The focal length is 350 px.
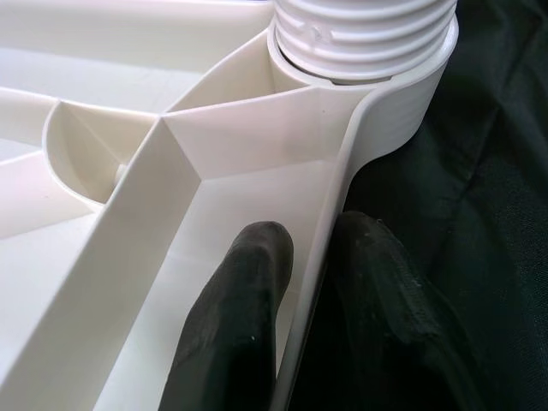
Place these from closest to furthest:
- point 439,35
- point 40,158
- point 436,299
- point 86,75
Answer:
point 436,299 < point 439,35 < point 40,158 < point 86,75

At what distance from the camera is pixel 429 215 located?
11.7 centimetres

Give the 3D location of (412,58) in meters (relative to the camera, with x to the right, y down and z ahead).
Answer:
(0.039, -0.042, 0.101)

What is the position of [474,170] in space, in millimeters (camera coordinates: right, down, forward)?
(68, -12, 121)

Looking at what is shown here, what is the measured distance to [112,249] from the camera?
0.359 ft

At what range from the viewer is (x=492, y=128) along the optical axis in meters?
0.13

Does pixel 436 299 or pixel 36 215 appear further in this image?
pixel 36 215

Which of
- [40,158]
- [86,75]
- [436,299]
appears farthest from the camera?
[86,75]

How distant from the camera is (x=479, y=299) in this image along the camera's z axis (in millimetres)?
99

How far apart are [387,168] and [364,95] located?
33 mm

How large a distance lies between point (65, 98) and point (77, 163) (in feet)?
0.28

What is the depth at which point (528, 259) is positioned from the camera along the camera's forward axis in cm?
10.1

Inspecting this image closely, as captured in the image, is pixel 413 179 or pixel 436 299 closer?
pixel 436 299

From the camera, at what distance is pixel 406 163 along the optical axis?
0.422ft

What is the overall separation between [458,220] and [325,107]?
5.8 cm

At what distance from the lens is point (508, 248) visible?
0.340ft

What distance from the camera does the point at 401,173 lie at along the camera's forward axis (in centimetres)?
12.7

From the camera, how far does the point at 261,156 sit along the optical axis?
0.455ft

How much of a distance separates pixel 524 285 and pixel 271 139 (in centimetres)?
9.2

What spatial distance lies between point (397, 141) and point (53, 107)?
5.08 inches

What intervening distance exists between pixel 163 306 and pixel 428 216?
0.319 ft

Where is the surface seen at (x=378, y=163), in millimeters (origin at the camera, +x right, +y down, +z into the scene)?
(38, -15, 131)
